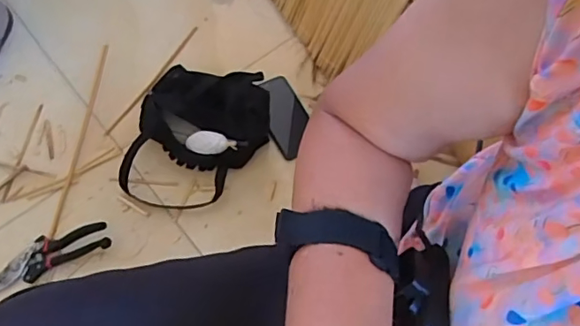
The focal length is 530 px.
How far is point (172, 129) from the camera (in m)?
0.847
